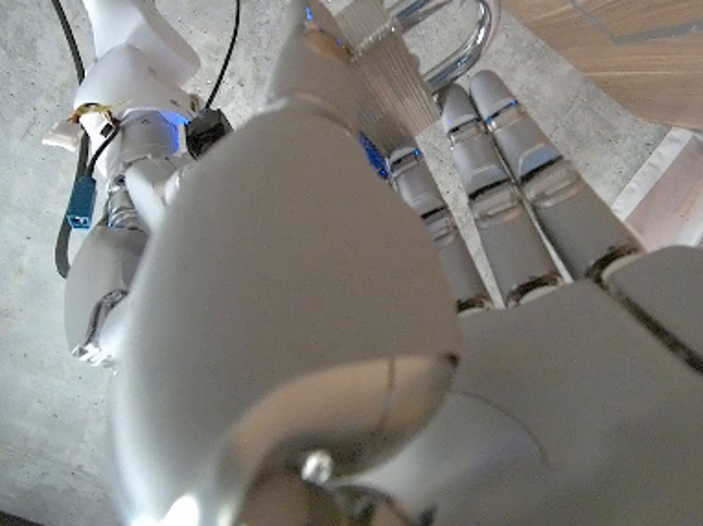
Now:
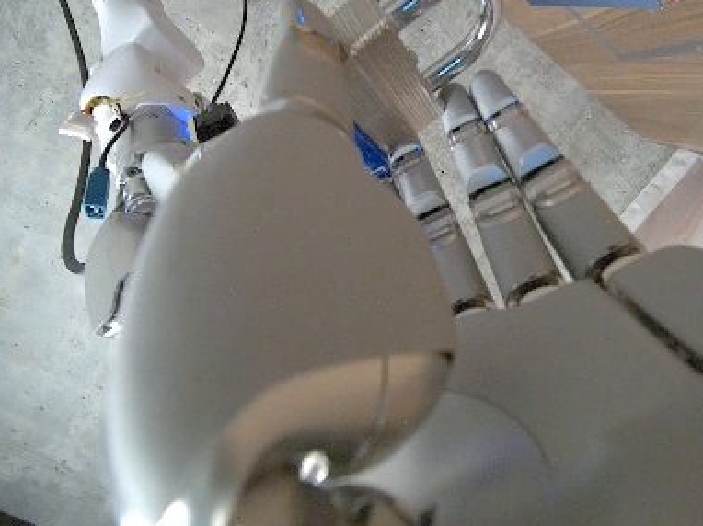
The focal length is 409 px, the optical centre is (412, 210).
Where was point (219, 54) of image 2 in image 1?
[214, 54]
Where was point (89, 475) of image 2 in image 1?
[106, 478]
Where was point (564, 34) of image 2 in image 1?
[558, 18]
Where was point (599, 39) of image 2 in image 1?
[593, 23]
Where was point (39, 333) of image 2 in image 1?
[47, 342]
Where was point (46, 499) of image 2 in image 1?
[65, 503]
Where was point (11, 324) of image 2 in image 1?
[19, 335]
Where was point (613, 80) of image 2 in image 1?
[608, 62]
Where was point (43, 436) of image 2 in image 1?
[57, 443]
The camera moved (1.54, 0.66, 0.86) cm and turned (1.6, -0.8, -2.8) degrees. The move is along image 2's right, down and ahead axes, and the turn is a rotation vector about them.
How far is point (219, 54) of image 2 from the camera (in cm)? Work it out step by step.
Same point in image 1: (214, 54)
Lens distortion: small, but non-square pixels can throw off triangulation
Estimated depth ≈ 81.4 cm
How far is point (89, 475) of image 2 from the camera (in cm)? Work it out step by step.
Same point in image 1: (106, 478)
Lens distortion: small, but non-square pixels can throw off triangulation
Estimated depth ≈ 102.5 cm
